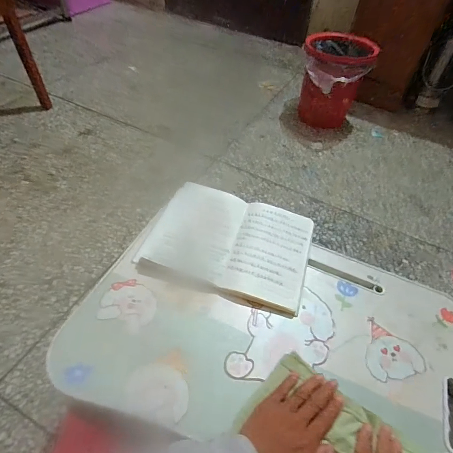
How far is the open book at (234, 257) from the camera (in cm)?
58.4
